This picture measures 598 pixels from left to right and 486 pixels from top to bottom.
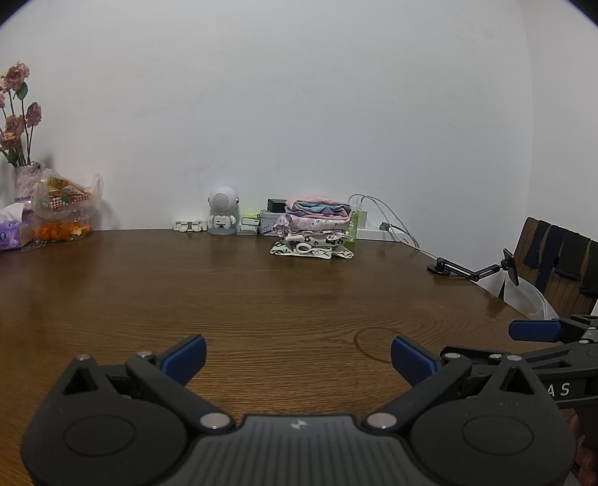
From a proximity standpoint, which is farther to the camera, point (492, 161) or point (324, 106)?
point (492, 161)

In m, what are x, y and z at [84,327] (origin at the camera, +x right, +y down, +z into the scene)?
(-0.276, 0.101, 0.276)

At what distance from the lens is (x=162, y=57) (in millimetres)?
658

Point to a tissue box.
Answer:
[10, 232]

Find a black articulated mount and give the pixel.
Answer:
(509,266)

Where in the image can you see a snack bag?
(67, 192)

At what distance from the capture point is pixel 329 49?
29.04 inches

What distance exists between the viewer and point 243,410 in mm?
203

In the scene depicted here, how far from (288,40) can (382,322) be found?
2.695ft

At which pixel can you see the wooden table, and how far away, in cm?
[262, 299], 41.3 cm

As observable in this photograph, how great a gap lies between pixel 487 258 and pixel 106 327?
51.20 inches

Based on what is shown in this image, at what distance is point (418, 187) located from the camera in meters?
0.902

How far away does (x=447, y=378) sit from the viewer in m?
0.072

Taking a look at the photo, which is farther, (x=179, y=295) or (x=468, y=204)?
(x=468, y=204)

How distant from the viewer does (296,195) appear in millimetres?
845

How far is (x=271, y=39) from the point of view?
2.299ft

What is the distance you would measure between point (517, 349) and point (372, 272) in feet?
1.088

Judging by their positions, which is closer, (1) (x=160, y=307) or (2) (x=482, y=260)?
(1) (x=160, y=307)

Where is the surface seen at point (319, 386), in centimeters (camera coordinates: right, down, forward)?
(2.0, 13.4, 24.2)

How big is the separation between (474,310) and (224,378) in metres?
0.428

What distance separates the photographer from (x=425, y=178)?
0.898 meters
